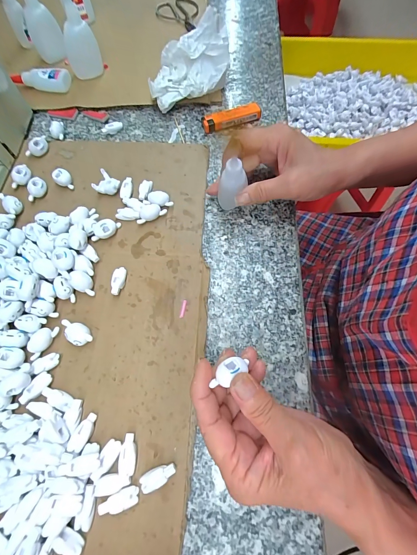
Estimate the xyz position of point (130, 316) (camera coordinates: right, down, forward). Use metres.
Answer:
(-0.077, 0.039, 0.266)

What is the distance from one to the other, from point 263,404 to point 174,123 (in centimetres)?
37.0

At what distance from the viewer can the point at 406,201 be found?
212 millimetres

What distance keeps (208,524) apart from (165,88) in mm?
474

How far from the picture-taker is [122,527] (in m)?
0.202

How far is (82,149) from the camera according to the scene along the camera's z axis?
354 mm

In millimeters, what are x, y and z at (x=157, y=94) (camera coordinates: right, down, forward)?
(-68, -246, 363)

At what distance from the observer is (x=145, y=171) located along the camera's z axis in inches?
13.34

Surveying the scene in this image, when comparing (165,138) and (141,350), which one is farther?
(165,138)

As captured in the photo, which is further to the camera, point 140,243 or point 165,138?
point 165,138

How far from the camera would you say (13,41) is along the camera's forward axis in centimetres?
44.7

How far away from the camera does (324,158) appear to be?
0.868 feet

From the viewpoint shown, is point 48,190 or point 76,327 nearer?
point 76,327

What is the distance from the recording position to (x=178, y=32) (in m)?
0.472

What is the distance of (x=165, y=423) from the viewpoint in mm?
228

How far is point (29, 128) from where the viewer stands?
381mm

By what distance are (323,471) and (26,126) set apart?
0.494 m

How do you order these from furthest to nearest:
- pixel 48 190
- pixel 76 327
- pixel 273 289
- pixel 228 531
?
1. pixel 48 190
2. pixel 273 289
3. pixel 76 327
4. pixel 228 531

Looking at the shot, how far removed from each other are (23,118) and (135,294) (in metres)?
0.299

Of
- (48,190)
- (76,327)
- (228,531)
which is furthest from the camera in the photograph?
(48,190)

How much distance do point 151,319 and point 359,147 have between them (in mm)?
273

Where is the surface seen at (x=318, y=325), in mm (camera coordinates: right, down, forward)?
(127, 55, 308)

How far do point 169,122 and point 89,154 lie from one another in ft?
0.387
